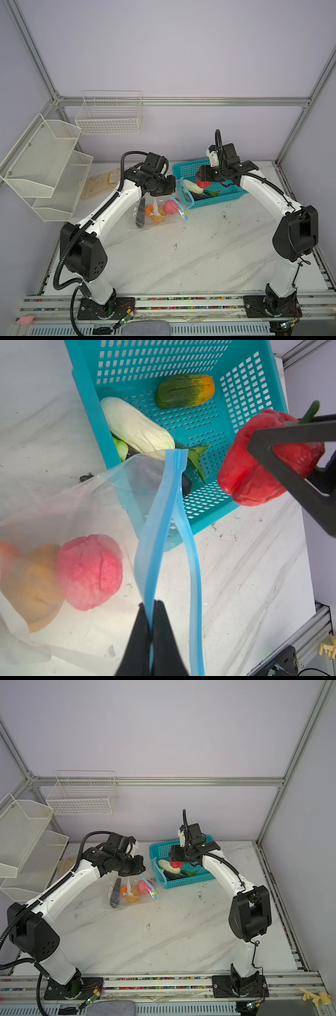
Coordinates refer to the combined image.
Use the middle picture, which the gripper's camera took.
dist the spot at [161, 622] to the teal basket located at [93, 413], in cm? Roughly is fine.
18 centimeters.

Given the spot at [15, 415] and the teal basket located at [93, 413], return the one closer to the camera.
The teal basket located at [93, 413].

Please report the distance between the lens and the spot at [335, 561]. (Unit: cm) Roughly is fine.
59 centimeters.

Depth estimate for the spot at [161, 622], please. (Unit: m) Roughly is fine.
0.08 meters.

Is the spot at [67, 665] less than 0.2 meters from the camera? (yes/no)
No.

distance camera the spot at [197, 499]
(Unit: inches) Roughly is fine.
13 inches.

